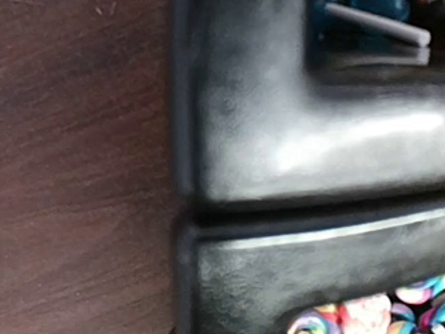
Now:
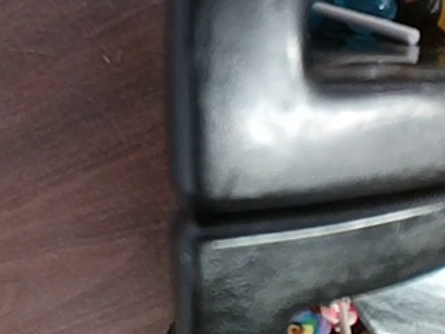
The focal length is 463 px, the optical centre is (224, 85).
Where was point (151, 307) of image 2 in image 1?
[137, 281]
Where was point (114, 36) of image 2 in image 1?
out of view
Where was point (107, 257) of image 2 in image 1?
[92, 227]
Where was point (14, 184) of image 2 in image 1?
out of view
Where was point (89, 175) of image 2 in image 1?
[75, 136]
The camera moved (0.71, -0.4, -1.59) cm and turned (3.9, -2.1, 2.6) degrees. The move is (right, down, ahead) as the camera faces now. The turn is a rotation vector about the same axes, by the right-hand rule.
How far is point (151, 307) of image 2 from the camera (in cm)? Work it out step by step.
In image 1: (137, 281)
Lens distortion: too large to triangulate
Depth ≈ 19.7 cm
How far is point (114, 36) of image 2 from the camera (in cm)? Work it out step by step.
In image 1: out of view, so can't triangulate
Depth ≈ 20.7 cm
